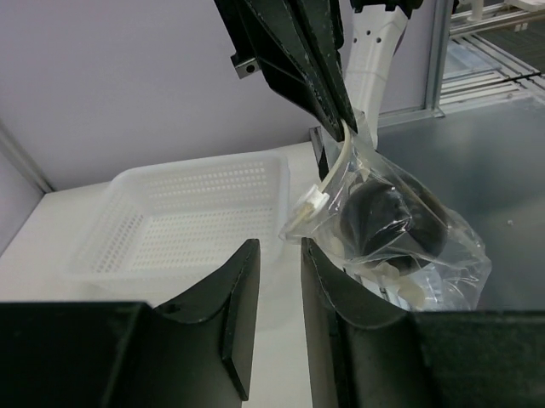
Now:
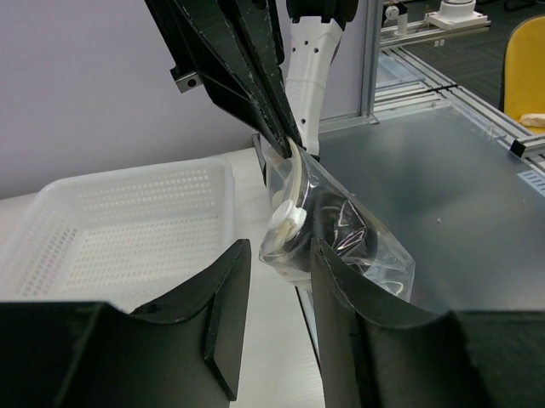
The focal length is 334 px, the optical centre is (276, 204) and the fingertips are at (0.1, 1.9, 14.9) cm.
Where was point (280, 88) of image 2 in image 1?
[336, 69]
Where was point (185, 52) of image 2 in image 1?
[244, 37]
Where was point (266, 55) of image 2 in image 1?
[323, 36]
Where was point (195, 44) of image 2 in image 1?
[254, 28]
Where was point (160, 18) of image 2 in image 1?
[222, 4]
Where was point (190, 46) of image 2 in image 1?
[249, 30]
